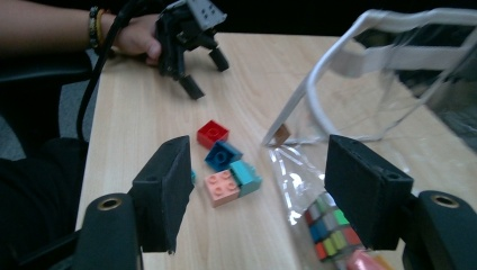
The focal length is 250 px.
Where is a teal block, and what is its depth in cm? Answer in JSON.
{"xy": [248, 179], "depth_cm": 27.5}
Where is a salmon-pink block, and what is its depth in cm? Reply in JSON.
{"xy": [223, 188], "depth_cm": 27.6}
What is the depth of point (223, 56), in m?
0.437
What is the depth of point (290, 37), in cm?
59.5
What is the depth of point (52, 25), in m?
0.357
